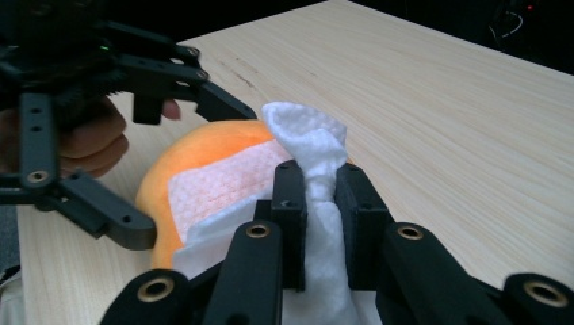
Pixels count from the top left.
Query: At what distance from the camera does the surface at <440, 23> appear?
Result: 149.5 centimetres
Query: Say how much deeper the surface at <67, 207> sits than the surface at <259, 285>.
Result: 6.6 centimetres
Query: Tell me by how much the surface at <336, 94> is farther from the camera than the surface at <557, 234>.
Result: 14.5 centimetres
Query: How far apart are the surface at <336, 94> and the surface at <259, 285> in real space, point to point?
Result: 33.4 centimetres
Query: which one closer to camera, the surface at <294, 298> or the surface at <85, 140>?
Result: The surface at <294, 298>
